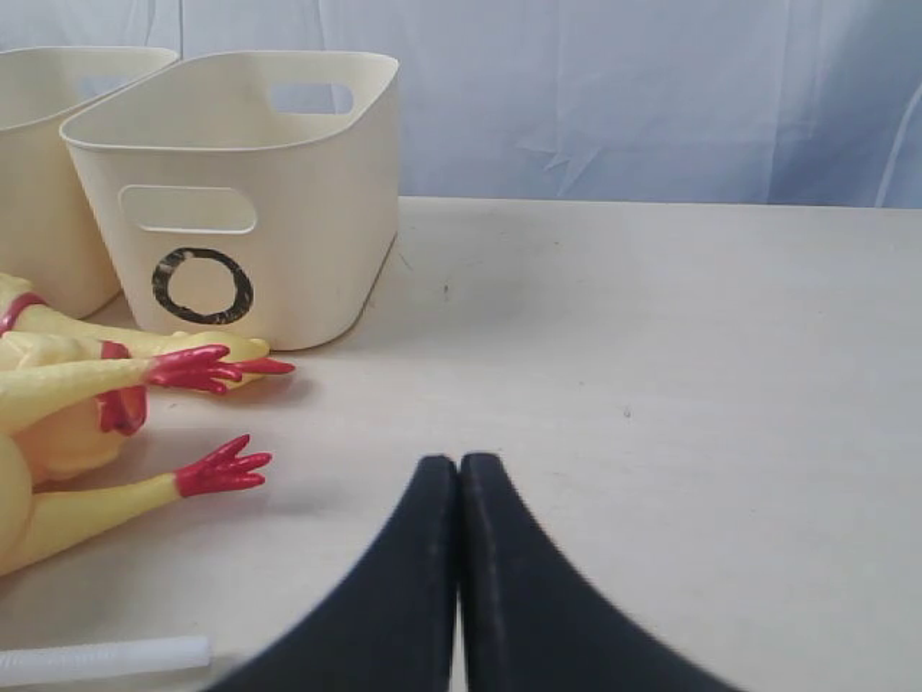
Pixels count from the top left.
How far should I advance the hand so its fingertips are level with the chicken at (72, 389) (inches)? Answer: 7.5
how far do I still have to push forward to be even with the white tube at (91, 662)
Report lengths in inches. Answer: 4.5
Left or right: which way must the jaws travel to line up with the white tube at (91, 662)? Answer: left
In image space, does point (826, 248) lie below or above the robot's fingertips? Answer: above
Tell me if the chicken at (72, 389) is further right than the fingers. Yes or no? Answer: no
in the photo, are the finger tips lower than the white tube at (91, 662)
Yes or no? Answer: no
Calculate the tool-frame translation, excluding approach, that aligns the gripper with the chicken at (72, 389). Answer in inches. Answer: left: 6.7; down: 2.8
